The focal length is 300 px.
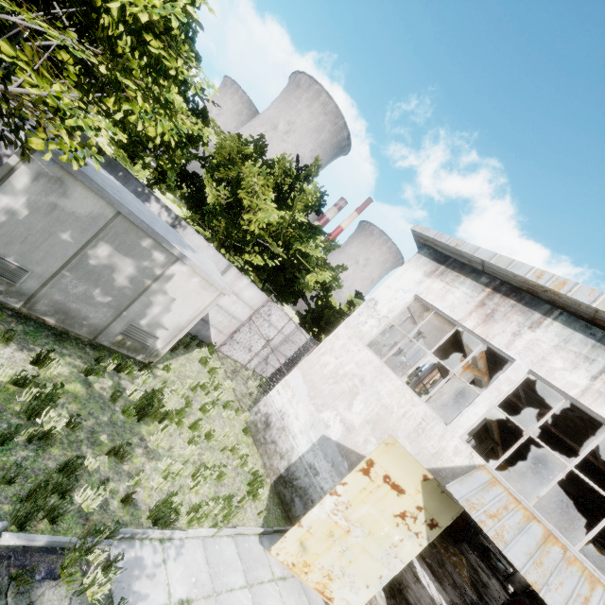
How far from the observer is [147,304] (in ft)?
27.4

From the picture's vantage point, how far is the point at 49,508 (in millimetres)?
4461

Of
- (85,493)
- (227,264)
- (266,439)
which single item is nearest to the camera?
(85,493)

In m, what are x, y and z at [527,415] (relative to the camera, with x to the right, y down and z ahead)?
(13.89, 6.99, 18.72)

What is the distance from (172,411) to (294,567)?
474cm

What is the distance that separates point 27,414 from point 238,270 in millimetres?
9129

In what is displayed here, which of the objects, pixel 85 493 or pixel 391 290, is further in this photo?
pixel 391 290

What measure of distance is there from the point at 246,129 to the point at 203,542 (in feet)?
283

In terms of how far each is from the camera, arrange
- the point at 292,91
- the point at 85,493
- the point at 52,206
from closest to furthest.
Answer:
the point at 85,493 < the point at 52,206 < the point at 292,91

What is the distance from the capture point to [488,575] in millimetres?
24312

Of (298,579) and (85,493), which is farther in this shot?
(298,579)

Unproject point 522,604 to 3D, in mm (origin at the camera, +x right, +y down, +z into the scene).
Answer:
(11886, 16334, 16359)

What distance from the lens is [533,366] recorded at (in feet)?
26.4

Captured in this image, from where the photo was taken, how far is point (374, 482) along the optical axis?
6855 millimetres

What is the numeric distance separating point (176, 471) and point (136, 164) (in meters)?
16.1

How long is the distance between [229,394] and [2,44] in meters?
11.3

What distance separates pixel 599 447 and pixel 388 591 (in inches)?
467

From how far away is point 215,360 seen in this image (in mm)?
14133

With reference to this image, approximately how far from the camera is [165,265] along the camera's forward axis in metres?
8.03

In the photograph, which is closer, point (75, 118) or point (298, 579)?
point (75, 118)

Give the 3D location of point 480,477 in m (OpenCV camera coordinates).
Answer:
(4.11, 4.05, 6.98)

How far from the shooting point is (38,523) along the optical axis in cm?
431

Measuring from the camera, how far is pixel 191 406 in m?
9.46
